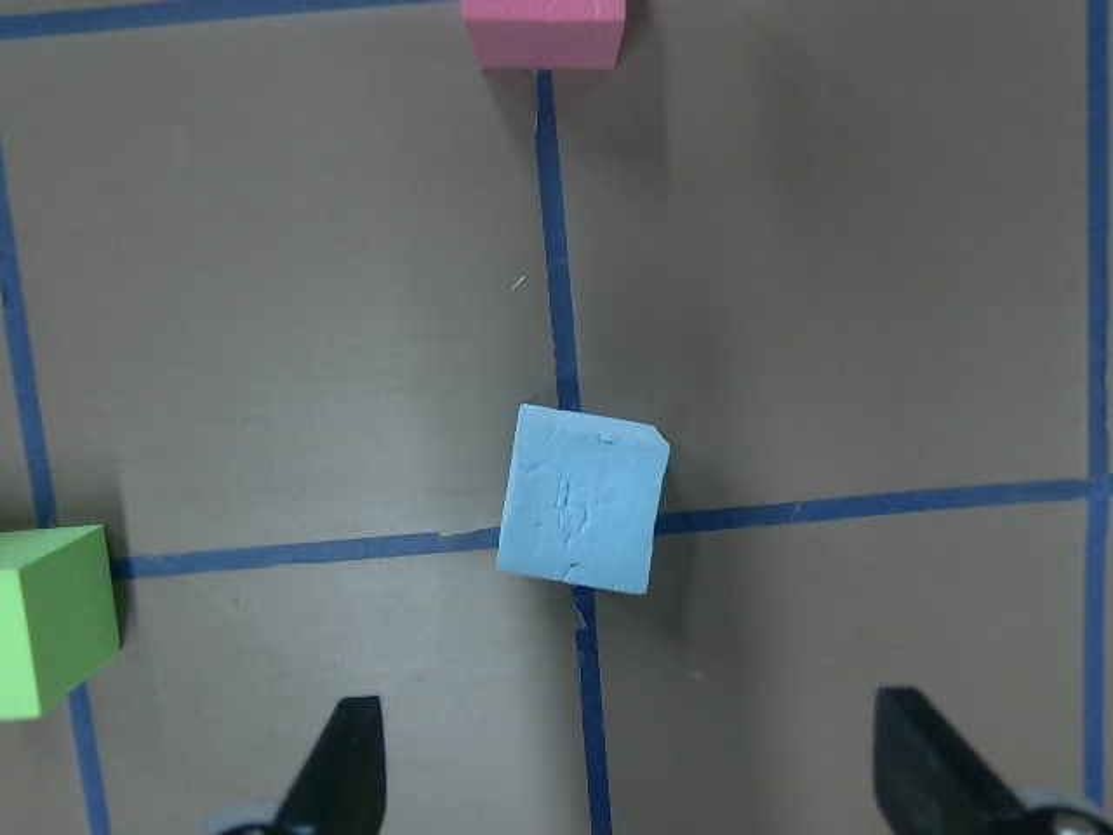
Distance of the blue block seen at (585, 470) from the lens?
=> Its depth is about 30.1 centimetres.
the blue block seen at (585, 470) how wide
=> Approximately 5.6 centimetres.
